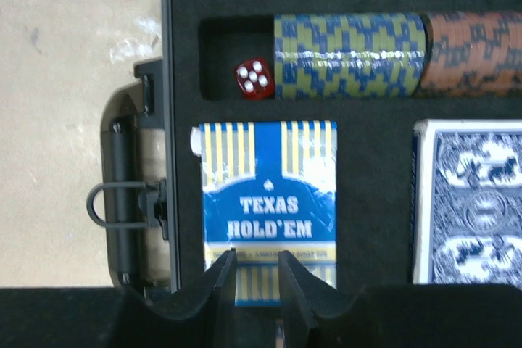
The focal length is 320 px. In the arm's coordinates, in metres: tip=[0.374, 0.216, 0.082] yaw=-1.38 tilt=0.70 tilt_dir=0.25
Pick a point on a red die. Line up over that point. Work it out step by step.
Red die: pixel (253, 75)
Where the gripper would land: (258, 250)
Offset right in the image ≈ -0.003 m
Offset up in the image ≈ 0.088 m
Image right, in the arm's axes = (cos(yaw), sin(yaw)) = (cos(-1.38), sin(-1.38)) = (0.190, -0.982)
Image up, in the arm's axes = (-sin(yaw), cos(yaw)) = (0.982, 0.190)
Move = offset right × image right + offset up × image up = -0.003 × (0.190, -0.982) + 0.088 × (0.982, 0.190) = (0.086, 0.020) m
Target = tip + move = (0.374, 0.216) + (0.086, 0.020) = (0.460, 0.236) m
Length of the move = √(0.086² + 0.020²) = 0.088 m
Lined up before the move (within 0.02 m)? 0.088 ≥ 0.02, so no
